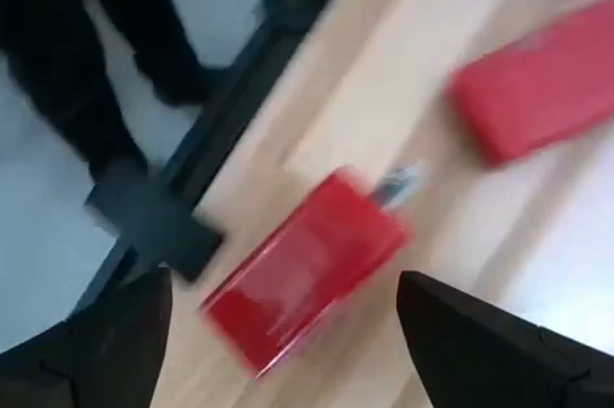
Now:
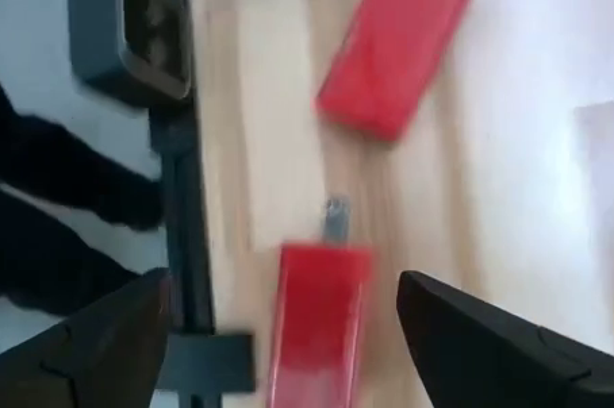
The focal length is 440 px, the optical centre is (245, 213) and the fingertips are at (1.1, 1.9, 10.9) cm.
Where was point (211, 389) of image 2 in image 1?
[154, 256]
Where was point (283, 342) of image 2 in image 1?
[259, 261]
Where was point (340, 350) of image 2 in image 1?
[318, 300]
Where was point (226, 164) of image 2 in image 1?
[320, 70]
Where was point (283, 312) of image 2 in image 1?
[278, 239]
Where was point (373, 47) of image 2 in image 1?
[540, 66]
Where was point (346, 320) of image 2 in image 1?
[342, 277]
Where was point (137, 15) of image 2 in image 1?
out of view
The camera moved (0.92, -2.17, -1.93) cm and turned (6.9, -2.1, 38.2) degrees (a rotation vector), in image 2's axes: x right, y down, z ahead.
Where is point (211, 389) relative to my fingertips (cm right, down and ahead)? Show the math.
In image 1: (154, 256)
Lens distortion: small
Corrected for the turn = (154, 256) rotated by (-6.9, 2.1, -38.2) degrees = (232, 349)
Shift in y = 349 - 389 = -40 px
Pixels from centre = 349 - 213 = 136 px
Depth = (focal length × move down - pixels from centre × move ahead) / shift = (440 × (-2.17) - 136 × (-1.93)) / (-40) = (-954.8 - (-262.48)) / (-40) = -692.32 / (-40) = 17.3 cm
Right of the camera = (x - centre x) × depth / focal length = (211 - 245) × 17.3 / 440 = -1.3 cm
Down from the camera = (y - centre y) × depth / focal length = (389 - 213) × 17.3 / 440 = 6.9 cm
From the fingertips = (right, down, depth) - fingertips = (-1.3, 6.9, 17.3) - (1.1, 1.9, 10.9) = (-2.4, 5.0, 6.4) cm
Would closing now pinch that exact spot? no
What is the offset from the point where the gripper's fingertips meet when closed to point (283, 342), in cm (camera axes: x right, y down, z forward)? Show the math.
In image 1: (259, 261)
Lens distortion: small
Corrected for the turn = (259, 261) rotated by (-6.9, 2.1, -38.2) degrees = (319, 287)
Shift in y = 287 - 342 = -55 px
Pixels from centre = 287 - 213 = 74 px
Depth = (focal length × move down - pixels from centre × move ahead) / shift = (440 × (-2.17) - 74 × (-1.93)) / (-55) = (-954.8 - (-142.82)) / (-55) = -811.98 / (-55) = 14.8 cm
Right of the camera = (x - centre x) × depth / focal length = (283 - 245) × 14.8 / 440 = 1.3 cm
Down from the camera = (y - centre y) × depth / focal length = (342 - 213) × 14.8 / 440 = 4.3 cm
From the fingertips = (right, down, depth) - fingertips = (1.3, 4.3, 14.8) - (1.1, 1.9, 10.9) = (0.2, 2.4, 3.9) cm
Would closing now pinch that exact spot? no
